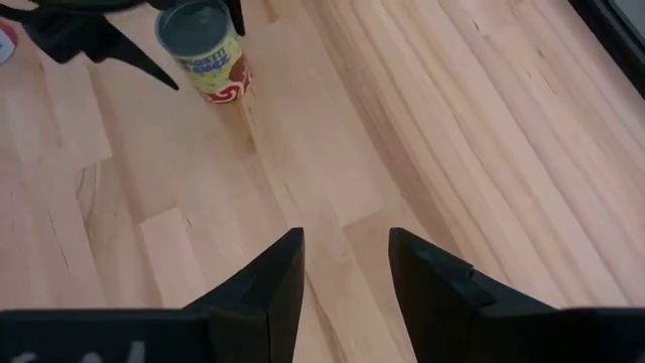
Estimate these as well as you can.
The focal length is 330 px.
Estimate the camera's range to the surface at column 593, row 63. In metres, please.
0.349 meters or so.
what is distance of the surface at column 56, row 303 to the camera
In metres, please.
0.306 meters or so.
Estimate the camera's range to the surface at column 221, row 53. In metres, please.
That's 0.286 meters.
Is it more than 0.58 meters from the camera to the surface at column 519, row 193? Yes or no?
no
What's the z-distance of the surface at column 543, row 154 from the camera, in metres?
It's 0.327 meters away.
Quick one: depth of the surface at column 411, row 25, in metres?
Estimated at 0.366 meters.
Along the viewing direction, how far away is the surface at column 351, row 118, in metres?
I'd estimate 0.342 meters.
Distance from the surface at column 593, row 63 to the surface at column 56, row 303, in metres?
Best guess: 0.596 meters.
